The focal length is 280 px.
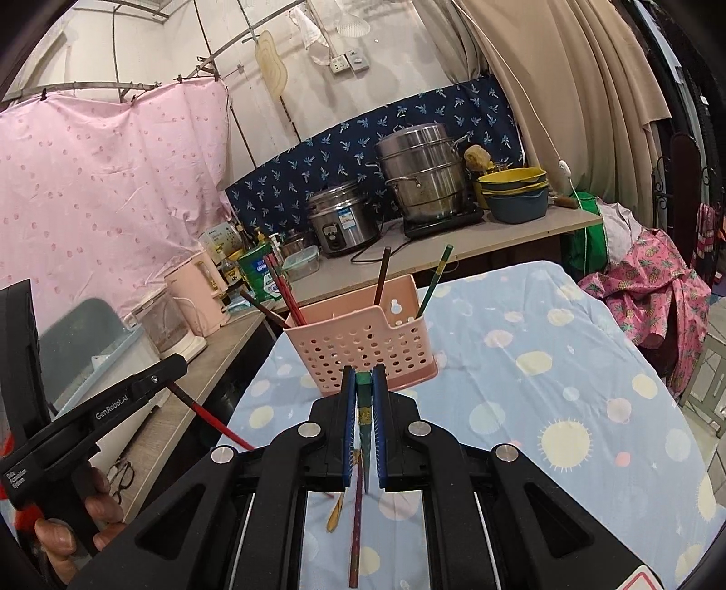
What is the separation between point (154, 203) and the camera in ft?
2.73

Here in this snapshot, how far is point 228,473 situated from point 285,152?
54.13 inches

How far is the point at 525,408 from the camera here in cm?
28.6

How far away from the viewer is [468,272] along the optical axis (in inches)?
30.19

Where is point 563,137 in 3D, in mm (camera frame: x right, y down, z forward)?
(829, -700, 798)

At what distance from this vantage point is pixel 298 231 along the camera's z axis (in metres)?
1.28

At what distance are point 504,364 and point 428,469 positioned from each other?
0.35m

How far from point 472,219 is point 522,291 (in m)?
0.45

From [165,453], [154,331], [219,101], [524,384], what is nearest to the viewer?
[524,384]

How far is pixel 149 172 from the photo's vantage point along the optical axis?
81.3 cm

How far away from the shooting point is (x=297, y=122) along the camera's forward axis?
1167 millimetres

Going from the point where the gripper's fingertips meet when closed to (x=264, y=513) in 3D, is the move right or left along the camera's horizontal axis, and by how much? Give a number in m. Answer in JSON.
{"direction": "left", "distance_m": 0.023}

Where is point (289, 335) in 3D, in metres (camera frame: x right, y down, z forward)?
(-0.102, 0.041, 0.371)

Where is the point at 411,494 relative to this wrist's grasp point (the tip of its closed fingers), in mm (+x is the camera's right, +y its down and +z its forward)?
(49, 169, 123)

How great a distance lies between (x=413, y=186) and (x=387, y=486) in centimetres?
89.8

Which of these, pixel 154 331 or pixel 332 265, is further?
pixel 332 265

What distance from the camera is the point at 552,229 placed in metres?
0.64

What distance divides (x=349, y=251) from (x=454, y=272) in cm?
46.1

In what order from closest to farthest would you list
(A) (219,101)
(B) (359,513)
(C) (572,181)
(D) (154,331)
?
(B) (359,513) → (D) (154,331) → (C) (572,181) → (A) (219,101)

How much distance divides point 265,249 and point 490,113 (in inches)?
41.37

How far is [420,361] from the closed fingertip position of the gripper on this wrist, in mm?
277

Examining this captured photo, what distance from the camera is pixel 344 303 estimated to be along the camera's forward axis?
409 mm

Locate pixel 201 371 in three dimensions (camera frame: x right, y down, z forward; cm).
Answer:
(-40.0, 16.3, 59.2)

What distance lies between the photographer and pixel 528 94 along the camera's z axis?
0.74 m

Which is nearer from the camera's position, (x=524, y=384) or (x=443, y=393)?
(x=524, y=384)

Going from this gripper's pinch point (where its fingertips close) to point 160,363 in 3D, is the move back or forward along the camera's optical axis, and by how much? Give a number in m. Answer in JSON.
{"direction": "forward", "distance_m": 0.033}

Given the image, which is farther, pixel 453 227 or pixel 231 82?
pixel 231 82
